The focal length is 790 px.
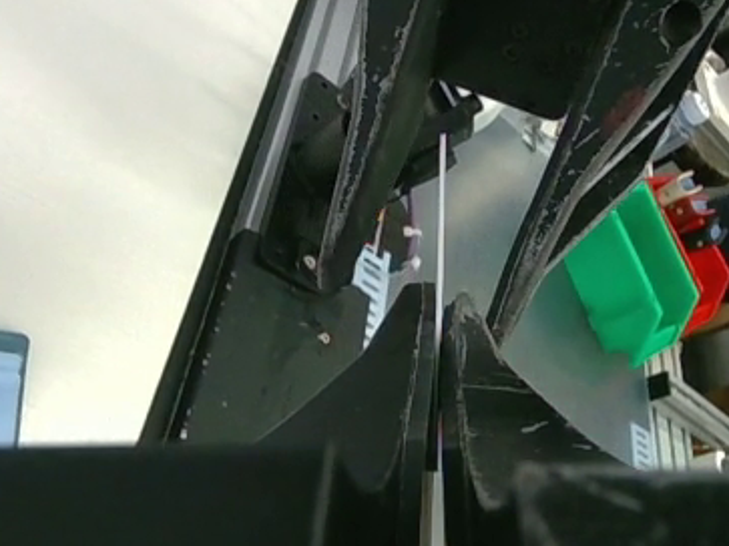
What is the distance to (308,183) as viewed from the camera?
58.2cm

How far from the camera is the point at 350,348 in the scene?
56.1 centimetres

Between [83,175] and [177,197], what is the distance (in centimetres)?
6.3

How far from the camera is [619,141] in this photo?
0.162m

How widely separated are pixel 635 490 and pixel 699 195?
0.939 metres

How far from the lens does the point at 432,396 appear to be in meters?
0.097

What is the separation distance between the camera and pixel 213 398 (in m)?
0.477

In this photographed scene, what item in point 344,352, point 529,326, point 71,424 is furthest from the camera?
point 529,326

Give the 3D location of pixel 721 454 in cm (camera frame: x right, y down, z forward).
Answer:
(41.7, 21.2, 89.8)

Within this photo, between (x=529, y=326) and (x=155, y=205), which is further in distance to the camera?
(x=529, y=326)

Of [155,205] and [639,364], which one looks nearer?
[155,205]

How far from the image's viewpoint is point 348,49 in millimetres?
707

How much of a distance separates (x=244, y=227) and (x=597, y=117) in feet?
1.324

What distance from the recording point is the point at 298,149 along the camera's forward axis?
58.9cm

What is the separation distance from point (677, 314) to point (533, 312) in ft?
0.674

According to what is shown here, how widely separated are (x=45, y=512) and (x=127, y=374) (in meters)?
0.430

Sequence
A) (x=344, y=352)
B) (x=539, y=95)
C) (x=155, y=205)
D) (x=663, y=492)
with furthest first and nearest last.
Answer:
(x=344, y=352)
(x=155, y=205)
(x=539, y=95)
(x=663, y=492)

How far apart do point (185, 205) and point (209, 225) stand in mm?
20

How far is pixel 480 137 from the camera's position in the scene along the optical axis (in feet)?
2.670

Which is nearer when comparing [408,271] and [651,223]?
[408,271]

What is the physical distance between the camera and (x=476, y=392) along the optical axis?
0.309 feet

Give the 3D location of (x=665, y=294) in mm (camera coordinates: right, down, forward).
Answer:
(334, 23, 849)

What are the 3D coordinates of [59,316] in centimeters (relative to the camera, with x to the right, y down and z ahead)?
(-16.0, 2.2, 43.1)
